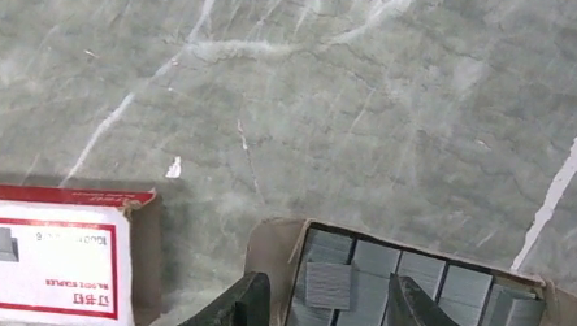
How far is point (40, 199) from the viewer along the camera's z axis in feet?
0.542

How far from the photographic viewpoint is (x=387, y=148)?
157mm

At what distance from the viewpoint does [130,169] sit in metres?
0.172

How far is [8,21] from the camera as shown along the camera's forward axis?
17.4cm

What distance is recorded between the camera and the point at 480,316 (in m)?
0.151

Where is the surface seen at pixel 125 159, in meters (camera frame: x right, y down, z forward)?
(-0.047, -0.001, 0.172)

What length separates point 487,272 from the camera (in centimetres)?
15.1

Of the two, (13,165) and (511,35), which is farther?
(13,165)

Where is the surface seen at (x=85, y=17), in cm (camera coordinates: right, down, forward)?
(-5.6, -4.0, 16.9)

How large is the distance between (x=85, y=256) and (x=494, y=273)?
114mm

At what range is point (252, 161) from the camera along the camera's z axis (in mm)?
165

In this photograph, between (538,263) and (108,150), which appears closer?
(538,263)

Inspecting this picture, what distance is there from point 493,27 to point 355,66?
0.124 ft

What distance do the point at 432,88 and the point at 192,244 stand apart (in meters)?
0.083

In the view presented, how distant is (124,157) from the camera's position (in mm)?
172

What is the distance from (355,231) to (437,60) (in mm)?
53

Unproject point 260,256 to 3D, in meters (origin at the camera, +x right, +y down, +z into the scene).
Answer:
(-0.008, 0.028, 0.167)

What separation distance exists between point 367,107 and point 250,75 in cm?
3.4

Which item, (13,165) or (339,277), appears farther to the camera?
(13,165)

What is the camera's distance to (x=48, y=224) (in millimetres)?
161

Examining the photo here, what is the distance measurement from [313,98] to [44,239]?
8.4cm
